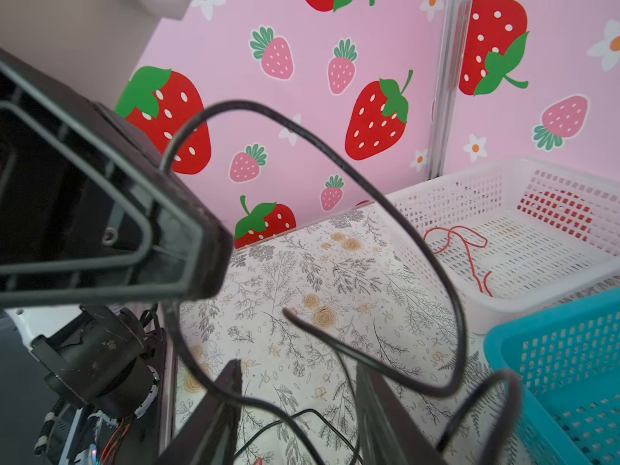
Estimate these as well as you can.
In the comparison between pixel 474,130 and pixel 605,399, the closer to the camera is pixel 605,399.
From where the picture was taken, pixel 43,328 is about 25.5 centimeters away.
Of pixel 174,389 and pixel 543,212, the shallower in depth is pixel 174,389.
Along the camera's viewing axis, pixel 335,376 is 35.1 centimeters out.
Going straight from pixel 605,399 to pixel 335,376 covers 28.9 centimeters.
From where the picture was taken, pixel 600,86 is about 43.1 centimeters away.
